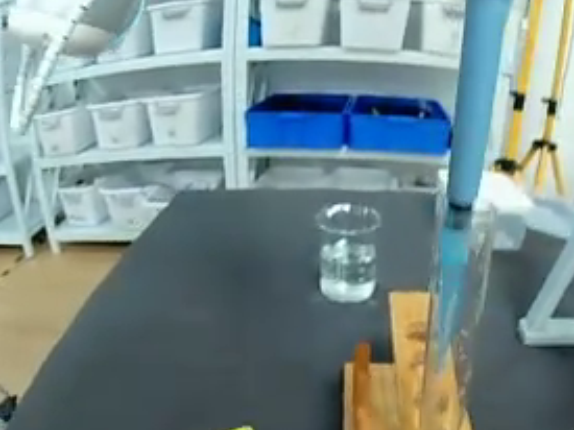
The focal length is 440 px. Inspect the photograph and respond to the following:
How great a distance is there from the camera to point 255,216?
660 mm

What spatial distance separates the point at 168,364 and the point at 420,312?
0.23 metres

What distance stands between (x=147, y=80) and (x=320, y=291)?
2.24 metres

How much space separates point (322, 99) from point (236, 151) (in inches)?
23.46

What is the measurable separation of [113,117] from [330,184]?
1.13m

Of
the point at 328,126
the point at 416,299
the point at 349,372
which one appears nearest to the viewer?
the point at 416,299

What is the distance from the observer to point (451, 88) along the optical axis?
2.17 metres

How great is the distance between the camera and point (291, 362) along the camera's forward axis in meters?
0.37

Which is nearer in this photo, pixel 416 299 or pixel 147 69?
pixel 416 299

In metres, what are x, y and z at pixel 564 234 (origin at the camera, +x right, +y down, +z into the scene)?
(0.375, 0.019, 0.517)

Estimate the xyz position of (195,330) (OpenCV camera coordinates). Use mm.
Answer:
(-94, 108, 417)

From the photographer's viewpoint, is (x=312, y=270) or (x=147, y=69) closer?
(x=312, y=270)

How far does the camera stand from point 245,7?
67.07 inches

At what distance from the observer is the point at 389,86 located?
2.24 metres

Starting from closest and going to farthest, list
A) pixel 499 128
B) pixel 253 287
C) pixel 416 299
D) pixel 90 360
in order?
1. pixel 416 299
2. pixel 90 360
3. pixel 253 287
4. pixel 499 128

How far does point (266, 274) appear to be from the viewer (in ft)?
1.66

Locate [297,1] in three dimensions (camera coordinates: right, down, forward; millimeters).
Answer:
(-11, -834, 1594)

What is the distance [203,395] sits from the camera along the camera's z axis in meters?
0.34

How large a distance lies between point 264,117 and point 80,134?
3.360 feet

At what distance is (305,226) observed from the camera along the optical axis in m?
0.62

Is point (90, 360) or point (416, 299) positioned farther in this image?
point (90, 360)

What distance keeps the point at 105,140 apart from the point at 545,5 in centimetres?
231.2

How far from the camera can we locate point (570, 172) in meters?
2.18
